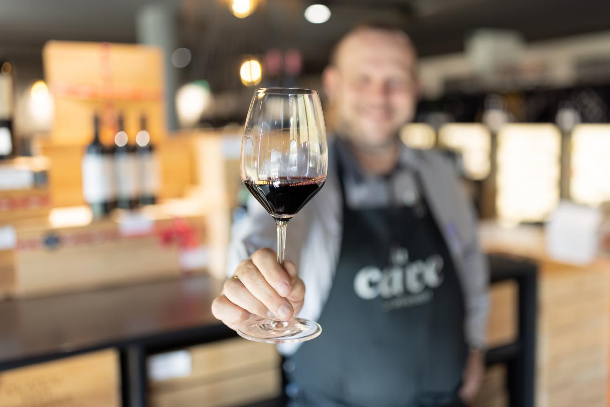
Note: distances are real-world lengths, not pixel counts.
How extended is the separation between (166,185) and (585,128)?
14.3ft

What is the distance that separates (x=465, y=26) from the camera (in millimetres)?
7340

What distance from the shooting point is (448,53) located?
9.92 m

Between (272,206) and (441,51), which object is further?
(441,51)

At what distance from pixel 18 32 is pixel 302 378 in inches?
355

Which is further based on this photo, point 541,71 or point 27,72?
point 27,72

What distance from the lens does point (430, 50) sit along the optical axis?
9.48 metres

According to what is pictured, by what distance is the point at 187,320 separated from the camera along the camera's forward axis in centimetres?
166

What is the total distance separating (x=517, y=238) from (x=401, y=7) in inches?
143

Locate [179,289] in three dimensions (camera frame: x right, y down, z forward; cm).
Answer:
(-47, 32, 203)

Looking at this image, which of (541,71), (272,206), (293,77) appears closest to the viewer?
(272,206)

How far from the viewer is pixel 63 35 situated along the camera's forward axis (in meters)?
9.04

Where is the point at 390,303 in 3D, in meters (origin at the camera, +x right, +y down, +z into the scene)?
(0.23, 0.27, 1.47)

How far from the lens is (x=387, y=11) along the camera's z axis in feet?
20.8

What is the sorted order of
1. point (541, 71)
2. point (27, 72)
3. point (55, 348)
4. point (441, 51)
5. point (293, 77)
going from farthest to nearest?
point (27, 72) > point (441, 51) > point (541, 71) > point (293, 77) > point (55, 348)

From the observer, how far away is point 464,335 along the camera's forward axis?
1646mm

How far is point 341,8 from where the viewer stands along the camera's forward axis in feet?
19.8

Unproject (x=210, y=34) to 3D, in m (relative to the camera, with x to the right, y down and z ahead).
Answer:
(-0.78, -1.40, 4.52)

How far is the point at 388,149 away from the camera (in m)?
1.69

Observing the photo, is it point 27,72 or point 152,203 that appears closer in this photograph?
point 152,203

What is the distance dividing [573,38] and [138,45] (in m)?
6.95

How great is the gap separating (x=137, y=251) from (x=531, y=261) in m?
1.67

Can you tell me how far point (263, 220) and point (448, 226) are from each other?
0.72 metres
